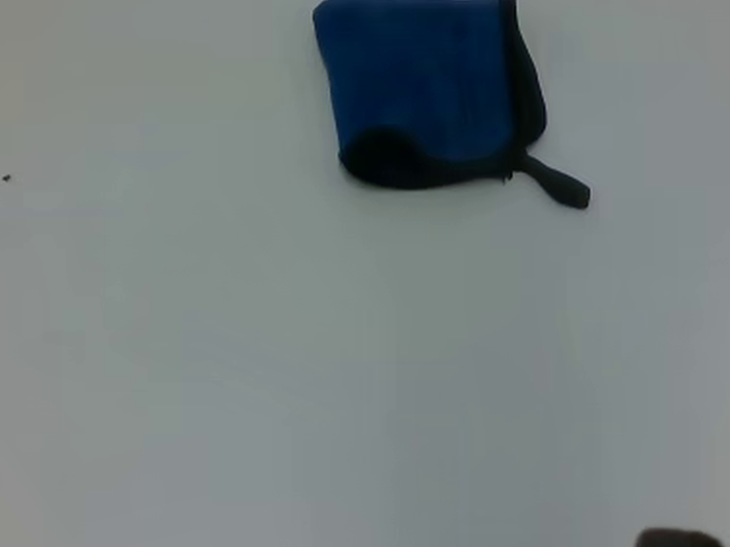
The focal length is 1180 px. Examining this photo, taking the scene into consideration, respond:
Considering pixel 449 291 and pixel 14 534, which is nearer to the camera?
pixel 14 534

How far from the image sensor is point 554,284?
56.5cm

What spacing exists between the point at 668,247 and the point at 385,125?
0.150 m

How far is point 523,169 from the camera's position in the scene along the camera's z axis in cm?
59.7

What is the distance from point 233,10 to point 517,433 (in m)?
0.290

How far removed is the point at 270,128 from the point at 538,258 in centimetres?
15.4

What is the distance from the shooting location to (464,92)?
1.998 feet

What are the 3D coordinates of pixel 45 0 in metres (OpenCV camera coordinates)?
(-0.177, -0.151, 0.653)

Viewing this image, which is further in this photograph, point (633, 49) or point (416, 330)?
point (633, 49)

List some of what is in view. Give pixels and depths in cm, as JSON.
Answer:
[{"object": "rag", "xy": [422, 86], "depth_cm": 60.7}]

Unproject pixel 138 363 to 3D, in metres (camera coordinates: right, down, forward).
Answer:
(-0.103, 0.041, 0.535)

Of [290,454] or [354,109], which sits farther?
[354,109]

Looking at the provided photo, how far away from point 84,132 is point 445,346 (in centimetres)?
21.9

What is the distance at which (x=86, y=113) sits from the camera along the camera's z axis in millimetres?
612

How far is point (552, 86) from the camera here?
632 mm

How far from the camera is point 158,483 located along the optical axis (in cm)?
50.4

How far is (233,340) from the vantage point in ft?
1.780

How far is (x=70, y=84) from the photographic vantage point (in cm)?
62.2
